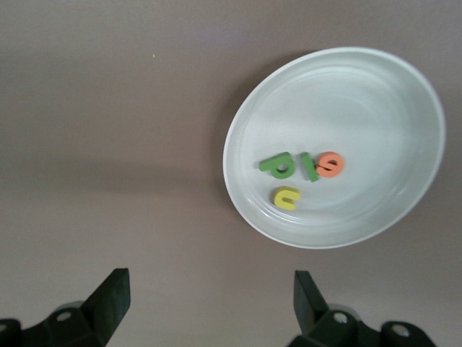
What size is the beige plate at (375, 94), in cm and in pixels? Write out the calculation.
True size ≈ 19.6 cm
Edge pixels: (231, 199), (437, 96)
Size in pixels = √((437 − 231)² + (199 − 96)²) = 230 px
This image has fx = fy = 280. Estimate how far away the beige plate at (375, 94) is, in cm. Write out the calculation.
Depth = focal length × true size / size in pixels = 280 × 19.6 / 230 = 23.9 cm
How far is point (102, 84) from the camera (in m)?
0.252
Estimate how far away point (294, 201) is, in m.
0.296
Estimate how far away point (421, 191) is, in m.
0.266
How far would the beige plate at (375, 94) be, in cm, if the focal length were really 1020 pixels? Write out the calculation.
Depth = focal length × true size / size in pixels = 1020 × 19.6 / 230 = 86.9 cm
